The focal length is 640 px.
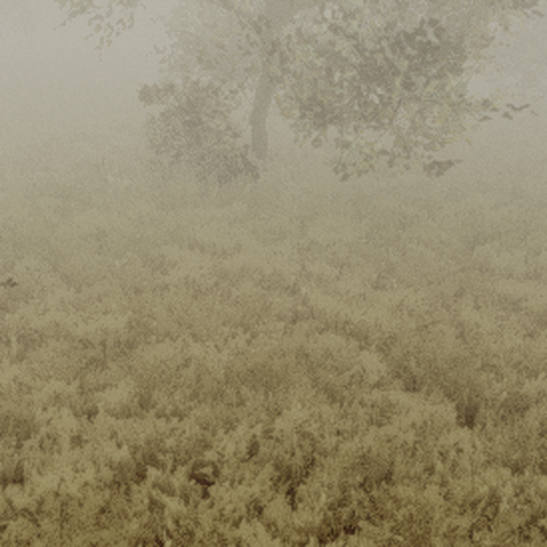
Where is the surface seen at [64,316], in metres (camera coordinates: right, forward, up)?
(-2.47, 7.42, -0.53)

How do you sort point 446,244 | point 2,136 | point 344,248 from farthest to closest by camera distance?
point 2,136, point 446,244, point 344,248

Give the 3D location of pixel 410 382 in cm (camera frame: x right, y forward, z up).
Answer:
(155, 729, -128)

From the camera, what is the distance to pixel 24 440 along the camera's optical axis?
5.71 m

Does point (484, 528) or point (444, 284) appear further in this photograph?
point (444, 284)

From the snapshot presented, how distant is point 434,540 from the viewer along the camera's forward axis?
4462 mm

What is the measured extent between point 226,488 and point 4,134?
16.7 metres

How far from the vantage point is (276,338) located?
7951 mm

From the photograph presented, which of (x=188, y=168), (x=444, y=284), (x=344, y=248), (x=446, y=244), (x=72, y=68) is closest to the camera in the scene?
(x=444, y=284)

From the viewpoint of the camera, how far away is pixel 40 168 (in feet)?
50.6

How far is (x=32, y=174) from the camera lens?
1505 cm

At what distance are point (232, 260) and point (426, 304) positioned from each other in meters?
2.85

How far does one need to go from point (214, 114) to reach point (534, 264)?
290 inches

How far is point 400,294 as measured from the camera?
8663mm

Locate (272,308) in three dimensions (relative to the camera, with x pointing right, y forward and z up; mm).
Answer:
(-33, 8811, -523)

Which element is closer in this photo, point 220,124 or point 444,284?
point 444,284

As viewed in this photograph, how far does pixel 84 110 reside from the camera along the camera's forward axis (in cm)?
2477

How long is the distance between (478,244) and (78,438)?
370 inches

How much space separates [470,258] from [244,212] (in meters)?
4.38

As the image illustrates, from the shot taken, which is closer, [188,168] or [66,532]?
[66,532]

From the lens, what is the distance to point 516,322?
871 centimetres

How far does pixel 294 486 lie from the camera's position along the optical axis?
5.63 meters

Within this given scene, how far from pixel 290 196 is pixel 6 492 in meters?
10.9
